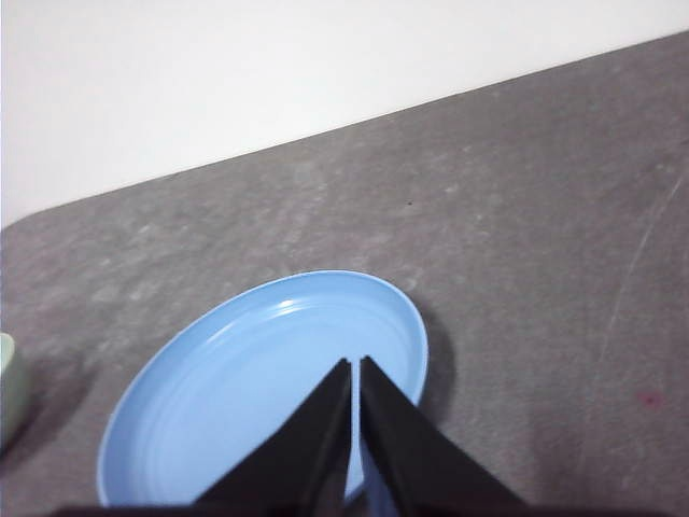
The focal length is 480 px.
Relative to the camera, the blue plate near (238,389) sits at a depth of 12.6 inches.
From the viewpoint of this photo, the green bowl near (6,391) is 13.3 inches away.
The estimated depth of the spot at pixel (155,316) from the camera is 17.5 inches.
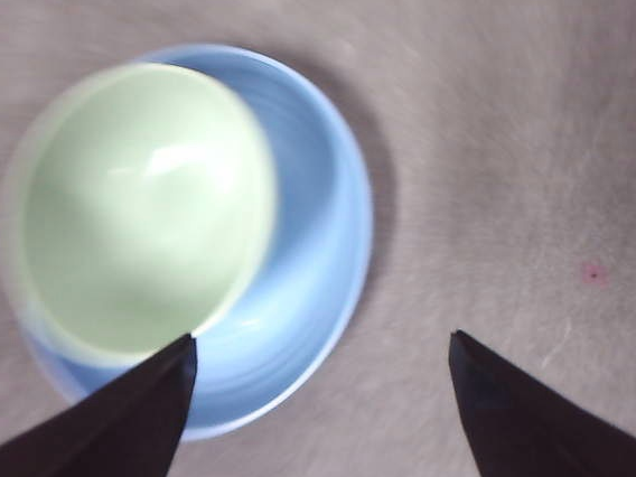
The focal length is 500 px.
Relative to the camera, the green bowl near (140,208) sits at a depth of 11.7 inches.
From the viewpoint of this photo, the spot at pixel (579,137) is 9.4 inches away.
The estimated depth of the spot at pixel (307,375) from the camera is 9.3 inches.
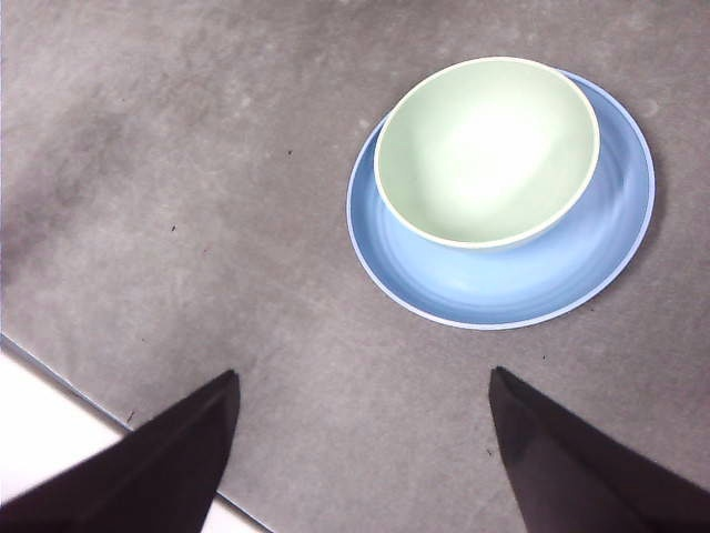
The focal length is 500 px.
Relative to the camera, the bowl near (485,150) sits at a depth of 14.9 inches.
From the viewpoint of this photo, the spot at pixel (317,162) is 16.6 inches away.
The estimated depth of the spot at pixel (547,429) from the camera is 3.5 inches.
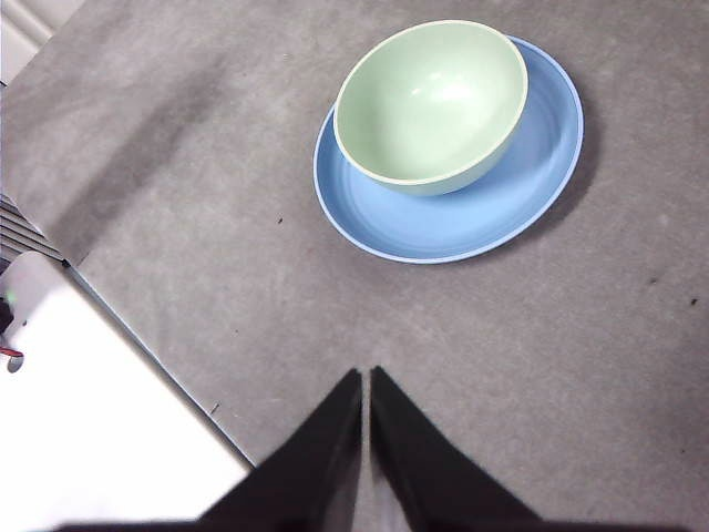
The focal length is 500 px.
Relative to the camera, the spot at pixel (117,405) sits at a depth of 16.1 inches.
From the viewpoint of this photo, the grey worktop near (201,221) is 17.9 inches away.
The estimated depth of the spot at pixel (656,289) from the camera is 12.1 inches.
